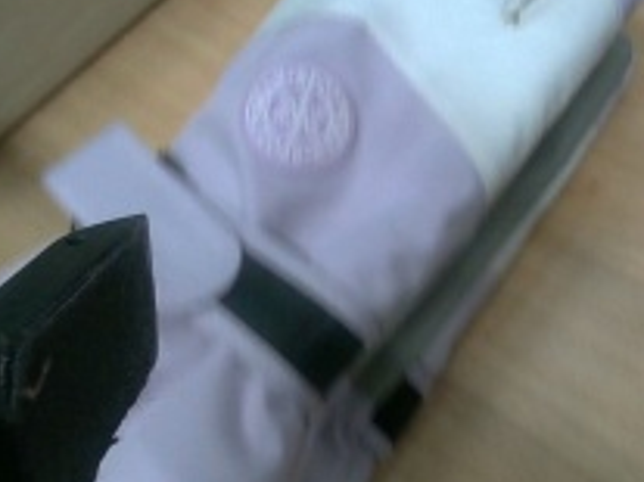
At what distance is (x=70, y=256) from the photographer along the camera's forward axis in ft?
0.270

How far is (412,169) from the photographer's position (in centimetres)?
16.4

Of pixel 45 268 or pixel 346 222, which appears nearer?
pixel 45 268

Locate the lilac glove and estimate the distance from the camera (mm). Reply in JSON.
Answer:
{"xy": [387, 144], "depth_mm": 167}

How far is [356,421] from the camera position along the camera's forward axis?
7.16 inches

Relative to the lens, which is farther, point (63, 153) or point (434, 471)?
point (63, 153)

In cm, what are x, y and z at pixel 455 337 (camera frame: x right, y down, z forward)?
(4.1, 2.9, 20.6)

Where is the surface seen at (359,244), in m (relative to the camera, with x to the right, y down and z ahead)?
(0.009, 0.001, 0.159)

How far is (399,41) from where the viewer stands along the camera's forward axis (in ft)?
0.576

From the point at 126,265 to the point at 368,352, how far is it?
0.082 metres

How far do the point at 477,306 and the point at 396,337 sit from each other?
0.110 feet

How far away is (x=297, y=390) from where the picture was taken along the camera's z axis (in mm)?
149

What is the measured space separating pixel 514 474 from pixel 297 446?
0.072 metres

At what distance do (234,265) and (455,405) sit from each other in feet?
0.281

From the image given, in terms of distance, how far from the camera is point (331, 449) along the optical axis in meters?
0.176

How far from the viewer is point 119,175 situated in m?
0.179

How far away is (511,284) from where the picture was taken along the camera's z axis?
21.5 centimetres

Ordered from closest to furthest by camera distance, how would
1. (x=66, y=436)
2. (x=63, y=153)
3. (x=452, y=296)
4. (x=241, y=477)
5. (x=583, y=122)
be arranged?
(x=66, y=436)
(x=241, y=477)
(x=452, y=296)
(x=583, y=122)
(x=63, y=153)
